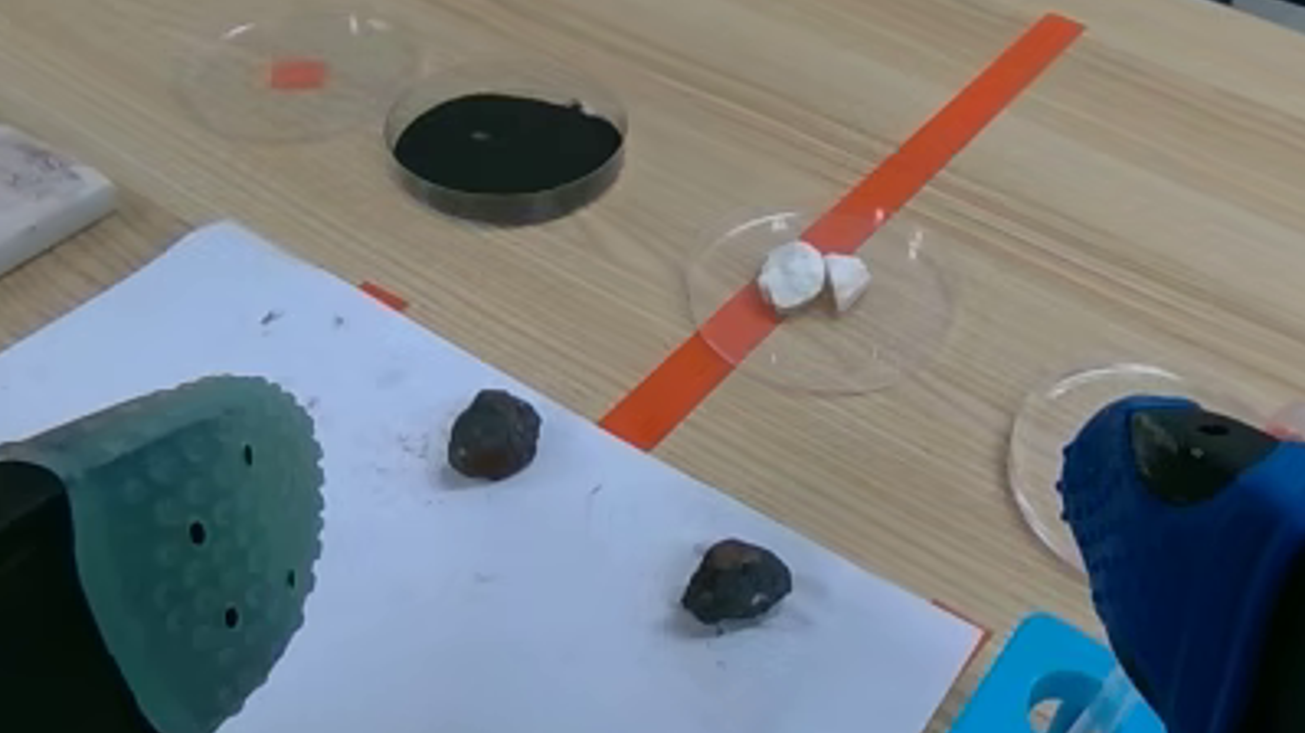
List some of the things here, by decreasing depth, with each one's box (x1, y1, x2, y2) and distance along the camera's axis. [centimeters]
- clear petri dish: [177, 10, 419, 141], 50.8 cm
- petri dish with black powder: [386, 62, 628, 226], 47.8 cm
- clear petri dish: [687, 209, 955, 393], 43.7 cm
- white stone: [824, 255, 873, 314], 43.2 cm
- white stone: [759, 242, 827, 317], 42.6 cm
- dark rock: [448, 389, 543, 481], 36.5 cm
- dark rock: [680, 540, 792, 625], 33.6 cm

